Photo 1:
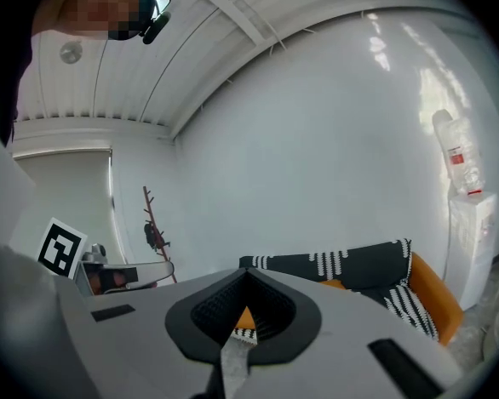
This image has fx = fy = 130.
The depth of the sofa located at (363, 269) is 0.646 meters.
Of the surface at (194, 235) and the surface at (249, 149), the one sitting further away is the surface at (194, 235).
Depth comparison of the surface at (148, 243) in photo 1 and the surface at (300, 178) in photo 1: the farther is the surface at (148, 243) in photo 1.
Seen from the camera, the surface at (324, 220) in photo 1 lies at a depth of 0.880 meters.
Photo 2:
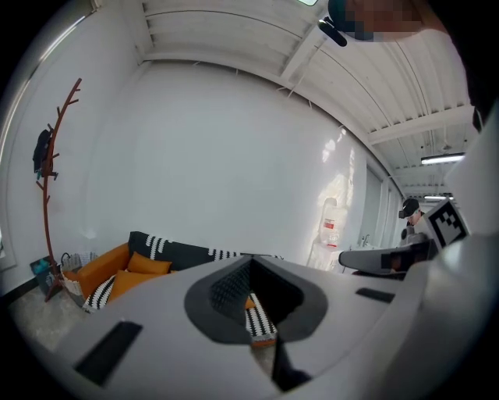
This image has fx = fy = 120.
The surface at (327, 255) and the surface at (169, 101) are 2.295 meters apart.
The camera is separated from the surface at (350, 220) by 1.492 meters.
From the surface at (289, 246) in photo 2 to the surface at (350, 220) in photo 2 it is 1.187 meters.
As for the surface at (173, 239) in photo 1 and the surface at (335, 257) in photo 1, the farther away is the surface at (173, 239) in photo 1.
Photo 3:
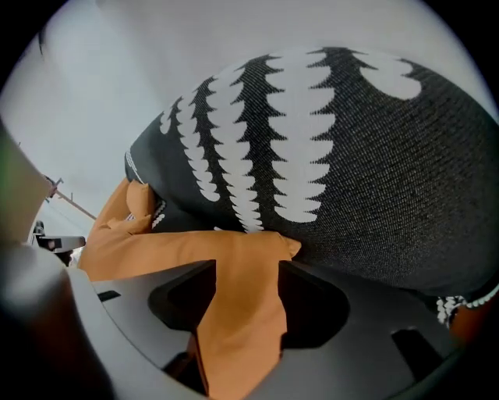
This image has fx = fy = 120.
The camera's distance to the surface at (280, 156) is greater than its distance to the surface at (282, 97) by 0.030 meters.
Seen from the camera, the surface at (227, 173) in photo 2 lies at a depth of 1.038 meters.
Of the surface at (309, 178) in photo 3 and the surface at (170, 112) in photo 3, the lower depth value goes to the surface at (309, 178) in photo 3.
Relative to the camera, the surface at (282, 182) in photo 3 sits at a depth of 0.111 meters.
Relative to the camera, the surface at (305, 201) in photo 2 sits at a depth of 1.257 meters.
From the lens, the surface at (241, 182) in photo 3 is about 0.138 meters away.
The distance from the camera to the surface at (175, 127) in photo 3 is 0.137 meters.
